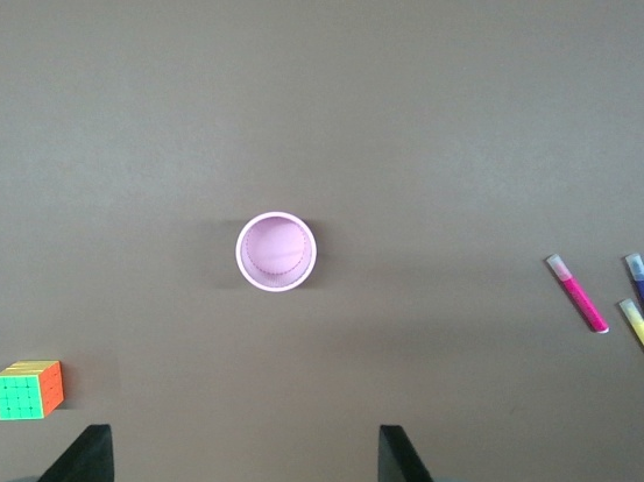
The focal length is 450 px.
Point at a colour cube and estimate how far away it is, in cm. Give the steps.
Pixel: (29, 392)
Endpoints: (26, 361), (30, 418)
Apparent size = sqrt((30 - 26)^2 + (418 - 361)^2) = 57 px
Real size: about 7.9 cm
Distance from the camera = focal length * real size / apparent size = 450 * 7.9 / 57 = 62.4 cm
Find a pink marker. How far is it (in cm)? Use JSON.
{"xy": [557, 264], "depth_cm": 60.2}
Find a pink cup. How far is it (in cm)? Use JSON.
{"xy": [275, 250], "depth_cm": 60.0}
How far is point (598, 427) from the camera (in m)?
0.646
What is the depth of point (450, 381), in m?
0.633
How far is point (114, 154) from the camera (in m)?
0.583
